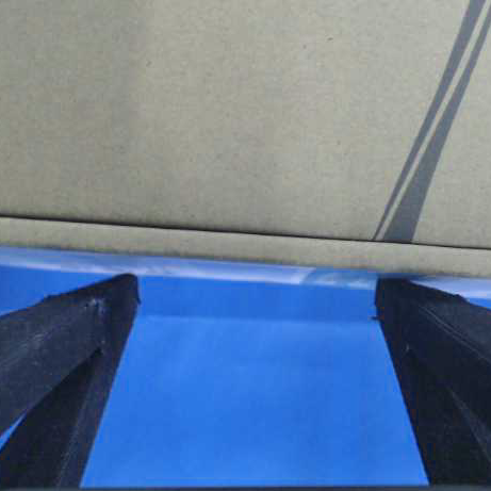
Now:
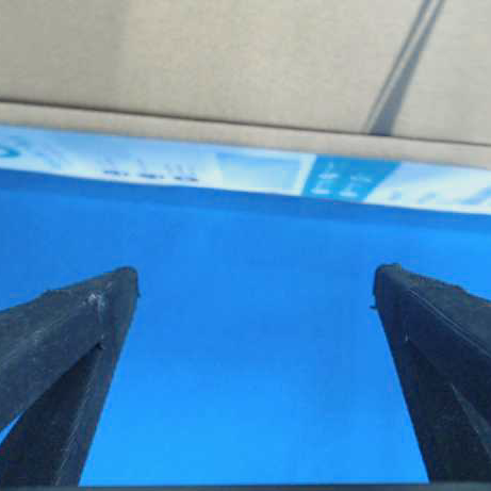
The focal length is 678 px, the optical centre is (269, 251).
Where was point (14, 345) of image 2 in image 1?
on the gripper
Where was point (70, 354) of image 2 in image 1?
on the gripper
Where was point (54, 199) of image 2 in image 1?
hidden
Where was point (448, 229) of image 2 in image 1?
hidden
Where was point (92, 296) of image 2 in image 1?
on the gripper
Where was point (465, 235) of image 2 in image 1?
hidden
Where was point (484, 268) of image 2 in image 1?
hidden
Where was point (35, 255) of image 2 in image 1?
hidden
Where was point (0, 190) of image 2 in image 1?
hidden
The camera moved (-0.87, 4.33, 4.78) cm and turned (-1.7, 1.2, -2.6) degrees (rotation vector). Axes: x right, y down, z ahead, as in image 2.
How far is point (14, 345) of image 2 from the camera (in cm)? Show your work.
Same point in image 1: it moves with the camera, so can't triangulate
Depth by eye ≈ 10.6 cm
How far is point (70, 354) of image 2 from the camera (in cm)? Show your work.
Same point in image 1: it moves with the camera, so can't triangulate
Depth by eye ≈ 12.3 cm
